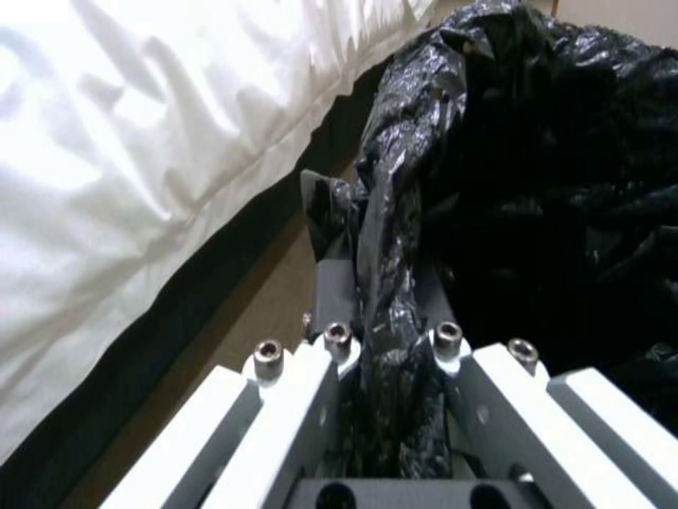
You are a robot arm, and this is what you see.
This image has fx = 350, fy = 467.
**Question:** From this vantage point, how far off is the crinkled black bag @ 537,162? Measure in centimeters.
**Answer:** 16.7 cm.

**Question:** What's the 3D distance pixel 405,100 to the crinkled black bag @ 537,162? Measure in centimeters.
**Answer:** 9.2 cm.

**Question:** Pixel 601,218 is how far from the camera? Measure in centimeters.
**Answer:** 17.2 cm.

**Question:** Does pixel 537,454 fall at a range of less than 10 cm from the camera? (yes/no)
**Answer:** Yes.

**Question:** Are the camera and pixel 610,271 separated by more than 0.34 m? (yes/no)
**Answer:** No.

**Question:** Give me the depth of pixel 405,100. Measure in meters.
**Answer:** 0.114 m.

